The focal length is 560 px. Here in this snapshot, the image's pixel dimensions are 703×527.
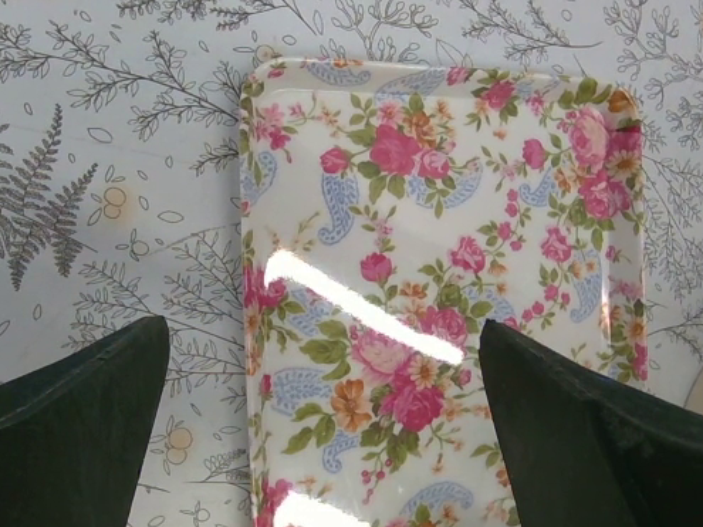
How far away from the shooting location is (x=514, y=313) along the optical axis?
29.1 cm

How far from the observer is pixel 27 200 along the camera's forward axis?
225 millimetres

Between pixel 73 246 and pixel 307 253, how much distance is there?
10.1 centimetres

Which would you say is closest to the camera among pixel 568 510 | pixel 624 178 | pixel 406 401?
pixel 568 510

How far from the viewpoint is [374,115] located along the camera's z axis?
269 millimetres

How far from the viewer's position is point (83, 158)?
23.1 cm

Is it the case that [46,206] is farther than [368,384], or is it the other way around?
[368,384]

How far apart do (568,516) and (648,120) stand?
0.292 m

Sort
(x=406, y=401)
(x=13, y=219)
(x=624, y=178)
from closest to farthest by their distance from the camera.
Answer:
(x=13, y=219), (x=406, y=401), (x=624, y=178)

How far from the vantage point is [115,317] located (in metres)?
0.235

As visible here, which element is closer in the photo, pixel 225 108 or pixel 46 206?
pixel 46 206

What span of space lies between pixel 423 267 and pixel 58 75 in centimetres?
18.4

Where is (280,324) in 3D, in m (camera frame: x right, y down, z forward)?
(-0.033, 0.028, 0.255)

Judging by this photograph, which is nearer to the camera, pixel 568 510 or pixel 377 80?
pixel 568 510

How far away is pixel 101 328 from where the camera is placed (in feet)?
0.766

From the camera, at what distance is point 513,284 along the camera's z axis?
0.291 metres

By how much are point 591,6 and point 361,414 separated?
254 mm

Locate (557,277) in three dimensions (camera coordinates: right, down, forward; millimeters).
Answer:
(109, 8, 300)

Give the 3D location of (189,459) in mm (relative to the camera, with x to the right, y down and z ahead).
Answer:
(-72, 87, 244)

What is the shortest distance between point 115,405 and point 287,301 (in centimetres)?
14.6

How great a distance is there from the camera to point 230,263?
250mm

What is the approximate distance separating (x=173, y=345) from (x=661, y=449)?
0.684 ft

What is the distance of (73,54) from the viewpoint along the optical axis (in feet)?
0.755
